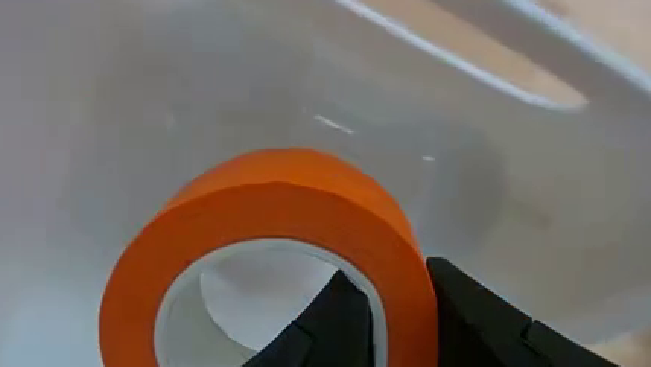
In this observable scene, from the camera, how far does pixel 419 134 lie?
5.76 inches

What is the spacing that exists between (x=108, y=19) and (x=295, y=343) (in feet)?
0.329

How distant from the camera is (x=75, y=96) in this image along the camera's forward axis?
13.1cm

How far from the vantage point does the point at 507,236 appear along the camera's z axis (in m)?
0.156

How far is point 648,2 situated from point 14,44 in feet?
0.583

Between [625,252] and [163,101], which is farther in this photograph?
[625,252]

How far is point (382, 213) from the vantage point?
85 mm

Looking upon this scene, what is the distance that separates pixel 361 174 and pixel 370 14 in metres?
0.058

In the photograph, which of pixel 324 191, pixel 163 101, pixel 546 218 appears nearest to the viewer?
pixel 324 191

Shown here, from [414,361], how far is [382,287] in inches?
0.62

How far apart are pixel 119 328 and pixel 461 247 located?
0.105 metres

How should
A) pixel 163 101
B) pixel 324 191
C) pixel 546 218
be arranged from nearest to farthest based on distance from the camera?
1. pixel 324 191
2. pixel 163 101
3. pixel 546 218

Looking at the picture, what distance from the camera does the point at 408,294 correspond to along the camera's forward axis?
8.4 cm

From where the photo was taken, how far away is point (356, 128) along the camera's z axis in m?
0.143

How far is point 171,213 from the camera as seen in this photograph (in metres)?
0.084

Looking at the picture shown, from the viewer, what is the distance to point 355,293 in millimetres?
85

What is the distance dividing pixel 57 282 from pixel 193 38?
0.077m

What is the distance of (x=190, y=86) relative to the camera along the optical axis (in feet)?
0.439

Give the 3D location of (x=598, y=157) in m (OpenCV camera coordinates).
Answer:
(0.089, -0.008, 0.156)

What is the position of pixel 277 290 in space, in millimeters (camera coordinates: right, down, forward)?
(-14, 32, 151)

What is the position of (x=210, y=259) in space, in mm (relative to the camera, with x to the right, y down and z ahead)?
(-19, 13, 86)

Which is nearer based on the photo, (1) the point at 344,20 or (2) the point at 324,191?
(2) the point at 324,191

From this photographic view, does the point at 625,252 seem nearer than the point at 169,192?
No
